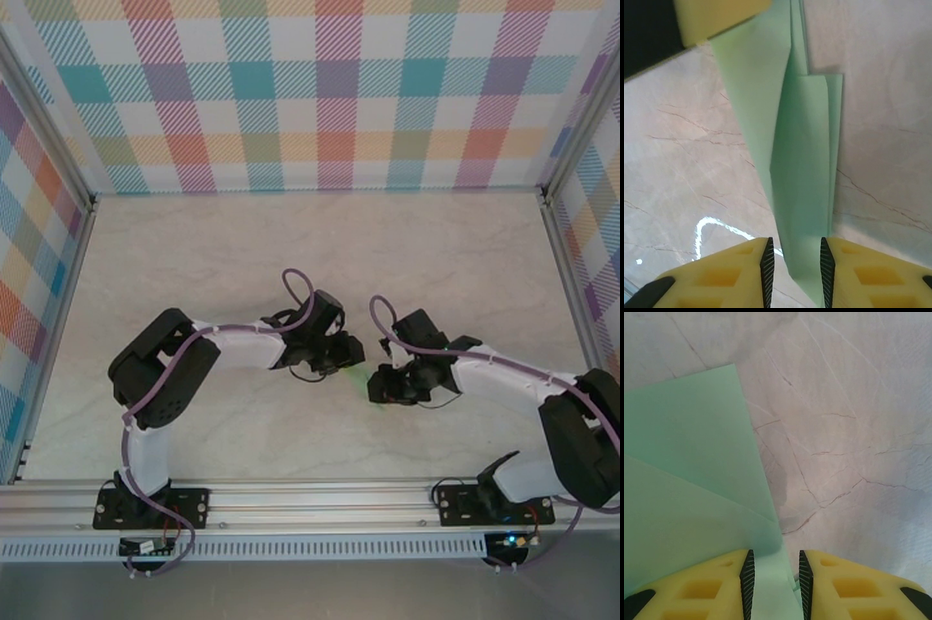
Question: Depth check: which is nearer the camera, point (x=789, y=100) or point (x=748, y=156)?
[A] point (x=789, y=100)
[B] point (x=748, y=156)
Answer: [A]

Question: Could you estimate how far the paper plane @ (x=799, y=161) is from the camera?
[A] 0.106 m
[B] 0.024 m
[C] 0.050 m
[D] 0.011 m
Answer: [A]

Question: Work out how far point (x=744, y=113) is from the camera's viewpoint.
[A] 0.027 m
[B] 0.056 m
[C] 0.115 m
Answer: [C]

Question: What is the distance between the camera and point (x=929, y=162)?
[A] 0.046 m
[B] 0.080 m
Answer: [B]

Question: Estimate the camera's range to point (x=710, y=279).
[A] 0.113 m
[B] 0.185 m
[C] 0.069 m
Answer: [C]

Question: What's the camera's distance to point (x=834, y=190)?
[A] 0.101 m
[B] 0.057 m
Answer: [A]

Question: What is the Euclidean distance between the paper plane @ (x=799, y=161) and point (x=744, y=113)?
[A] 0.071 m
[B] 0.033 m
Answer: [B]

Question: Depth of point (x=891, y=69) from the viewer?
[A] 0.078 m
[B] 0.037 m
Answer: [A]

